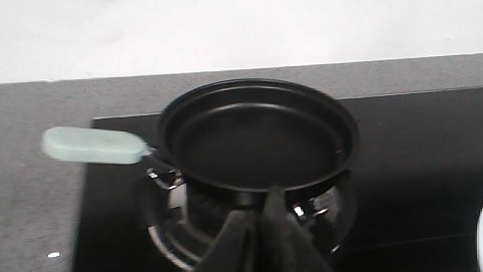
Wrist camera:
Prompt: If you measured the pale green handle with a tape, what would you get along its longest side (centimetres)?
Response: 6.7 cm

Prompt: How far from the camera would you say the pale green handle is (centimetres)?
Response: 31.5 cm

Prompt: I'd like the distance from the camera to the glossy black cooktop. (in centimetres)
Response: 43.7 cm

